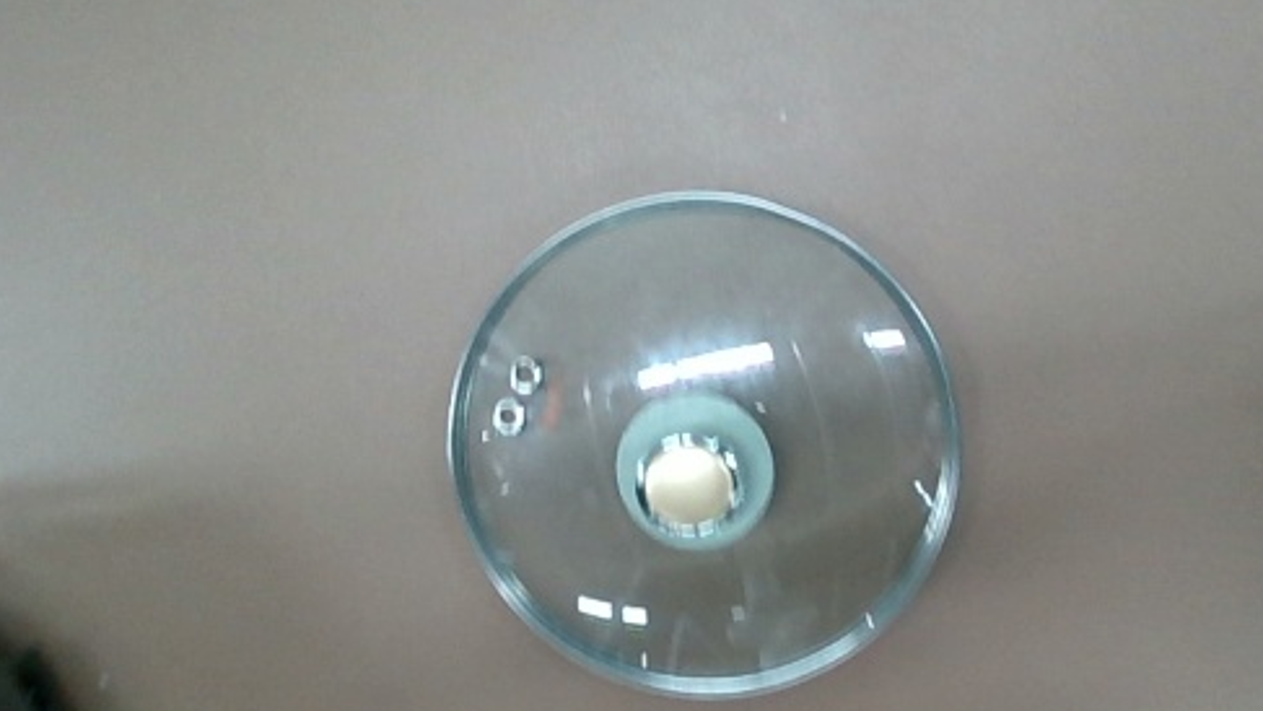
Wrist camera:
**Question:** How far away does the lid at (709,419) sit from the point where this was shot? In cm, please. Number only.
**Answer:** 43.7

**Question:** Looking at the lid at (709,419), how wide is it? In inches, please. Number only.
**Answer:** 9.5

